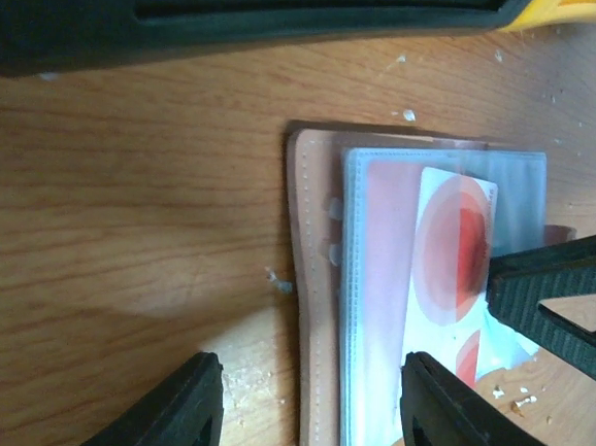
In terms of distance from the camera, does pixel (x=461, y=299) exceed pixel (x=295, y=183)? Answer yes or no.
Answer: yes
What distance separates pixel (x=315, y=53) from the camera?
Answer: approximately 109 mm
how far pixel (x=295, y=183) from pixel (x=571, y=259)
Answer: approximately 120 mm
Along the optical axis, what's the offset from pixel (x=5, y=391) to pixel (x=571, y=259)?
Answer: approximately 81 mm
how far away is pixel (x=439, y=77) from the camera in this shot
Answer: approximately 146 mm
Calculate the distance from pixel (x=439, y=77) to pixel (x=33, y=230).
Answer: approximately 134 mm
